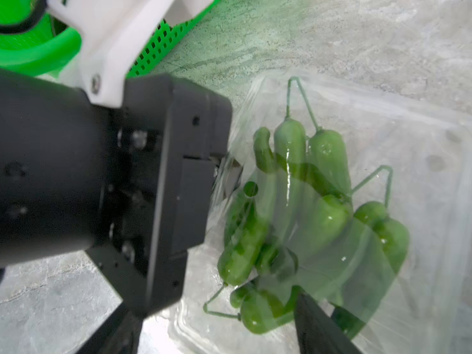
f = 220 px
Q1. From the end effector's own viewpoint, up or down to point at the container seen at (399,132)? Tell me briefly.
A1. It's up.

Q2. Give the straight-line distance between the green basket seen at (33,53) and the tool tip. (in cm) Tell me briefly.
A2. That's about 16.8 cm.

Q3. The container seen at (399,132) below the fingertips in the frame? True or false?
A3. False.

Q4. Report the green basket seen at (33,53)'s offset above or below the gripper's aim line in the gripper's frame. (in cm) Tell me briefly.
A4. Go 9.3 cm up.

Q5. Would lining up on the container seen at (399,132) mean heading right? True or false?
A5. true

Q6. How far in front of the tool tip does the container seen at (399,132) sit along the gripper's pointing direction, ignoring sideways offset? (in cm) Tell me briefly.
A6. About 12.7 cm.

